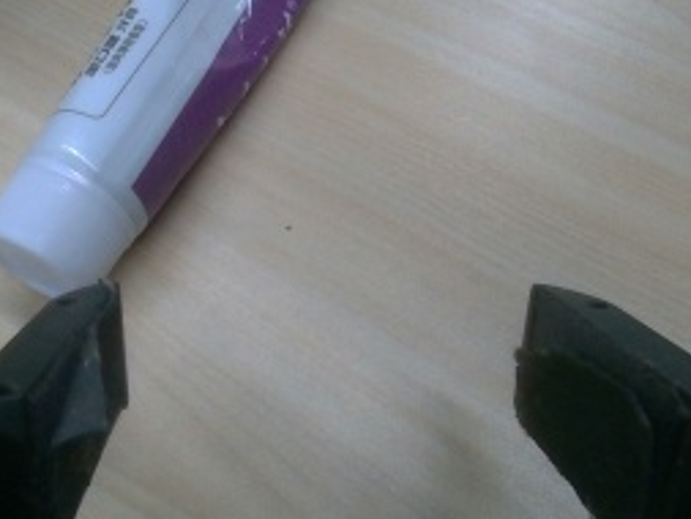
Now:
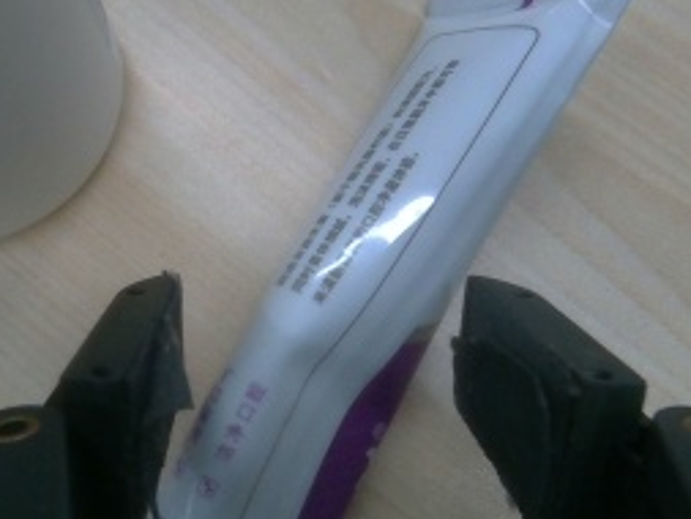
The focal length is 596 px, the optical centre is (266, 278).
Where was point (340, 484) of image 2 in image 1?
[263, 21]
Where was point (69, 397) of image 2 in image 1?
on the gripper
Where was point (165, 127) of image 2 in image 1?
out of view
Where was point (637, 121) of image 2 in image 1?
out of view
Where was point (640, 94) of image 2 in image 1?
out of view
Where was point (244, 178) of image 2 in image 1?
out of view
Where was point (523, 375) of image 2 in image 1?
on the gripper
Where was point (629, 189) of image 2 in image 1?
out of view
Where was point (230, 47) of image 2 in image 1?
out of view
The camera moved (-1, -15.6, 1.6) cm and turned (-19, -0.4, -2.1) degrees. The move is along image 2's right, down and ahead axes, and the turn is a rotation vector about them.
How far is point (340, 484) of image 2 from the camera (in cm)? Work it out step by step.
Same point in image 1: (263, 21)
Lens distortion: small
With the camera's turn undone = (263, 21) rotated by (19, 0.4, 2.1) degrees = (283, -265)
Disparity in y = -265 - 484 = -749 px
Pixels from centre = -265 - 278 = -543 px
Depth = (focal length * move down - pixels from centre * move ahead) / disparity = (596 * (-15.6) - (-543) * 1.6) / (-749) = (-9297.6 - (-868.8)) / (-749) = -8428.8 / (-749) = 11.3 cm
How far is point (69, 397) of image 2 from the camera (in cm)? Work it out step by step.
Same point in image 1: it moves with the camera, so can't triangulate
Estimated depth ≈ 6.8 cm
